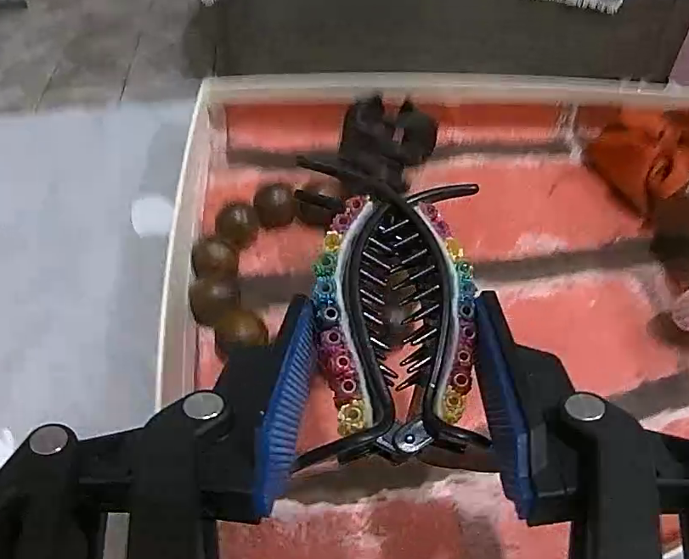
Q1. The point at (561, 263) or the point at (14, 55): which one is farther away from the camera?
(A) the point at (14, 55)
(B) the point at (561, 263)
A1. A

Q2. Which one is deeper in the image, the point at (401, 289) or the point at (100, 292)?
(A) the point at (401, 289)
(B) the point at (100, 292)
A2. B

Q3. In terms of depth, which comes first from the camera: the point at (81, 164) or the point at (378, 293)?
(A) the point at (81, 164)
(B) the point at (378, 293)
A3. B

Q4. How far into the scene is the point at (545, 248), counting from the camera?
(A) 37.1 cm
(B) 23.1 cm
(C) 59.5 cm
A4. B

